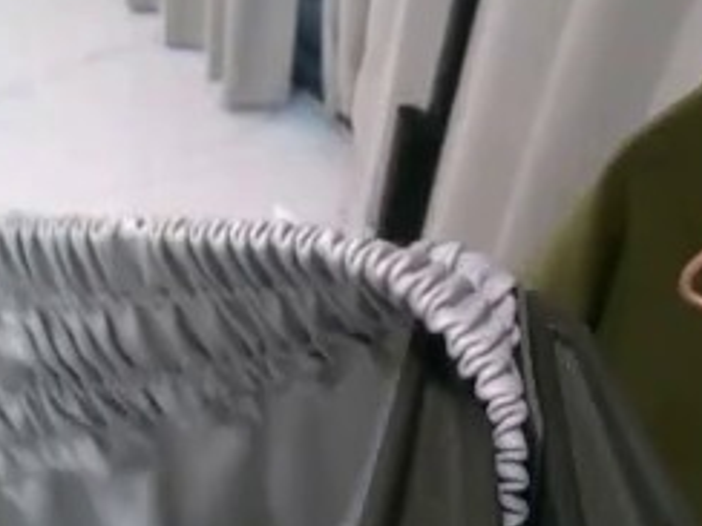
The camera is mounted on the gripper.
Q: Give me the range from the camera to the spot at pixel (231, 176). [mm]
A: 1981
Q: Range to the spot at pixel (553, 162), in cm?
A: 146.5
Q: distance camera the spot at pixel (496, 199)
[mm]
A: 1626
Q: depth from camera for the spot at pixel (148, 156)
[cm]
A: 199.6
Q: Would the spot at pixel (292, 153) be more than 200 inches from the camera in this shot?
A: nope
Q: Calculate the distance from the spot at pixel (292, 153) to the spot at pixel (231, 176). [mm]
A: 166
